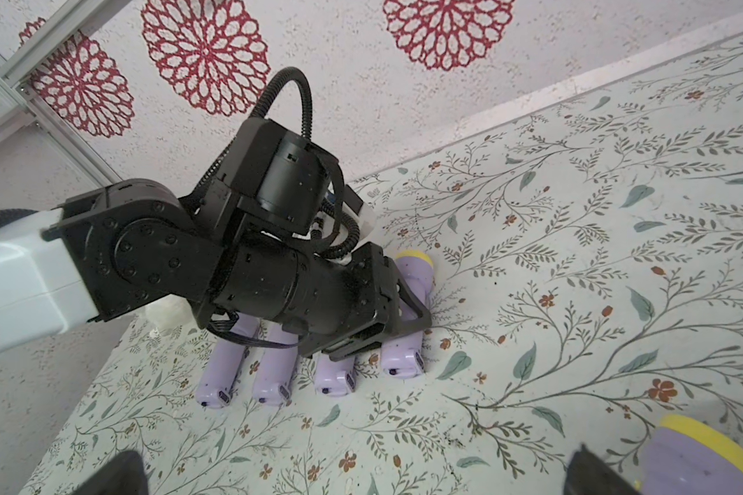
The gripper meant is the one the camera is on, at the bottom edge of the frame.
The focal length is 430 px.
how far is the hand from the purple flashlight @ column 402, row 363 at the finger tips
Approximately 30.0 cm.

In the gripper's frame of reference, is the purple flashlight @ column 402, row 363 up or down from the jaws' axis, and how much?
Down: 18.1 cm.

